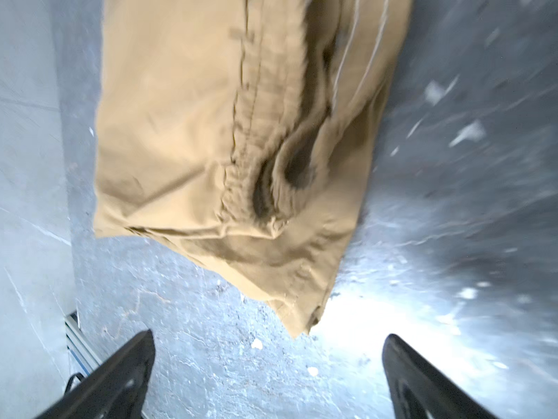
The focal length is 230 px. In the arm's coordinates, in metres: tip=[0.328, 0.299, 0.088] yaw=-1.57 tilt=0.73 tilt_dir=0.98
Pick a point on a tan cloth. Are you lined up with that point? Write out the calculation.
Tan cloth: at (244, 90)
Going straight down, the gripper lands at: (334, 281)
Gap right in the picture: about -0.041 m
Gap up in the picture: about 0.111 m
Picture right, in the arm's axes = (cos(yaw), sin(yaw)) = (cos(-1.57), sin(-1.57)) = (0.001, -1.000)
Picture up, in the arm's axes = (-sin(yaw), cos(yaw)) = (1.000, 0.001)
Move = gap right * picture right + gap up * picture up = -0.041 * (0.001, -1.000) + 0.111 * (1.000, 0.001) = (0.111, 0.041) m
Target = tip + move = (0.328, 0.299) + (0.111, 0.041) = (0.439, 0.340) m
Length of the move = sqrt(0.111^2 + 0.041^2) = 0.118 m
Lined up (within 0.02 m)? 0.118 >= 0.02, so no
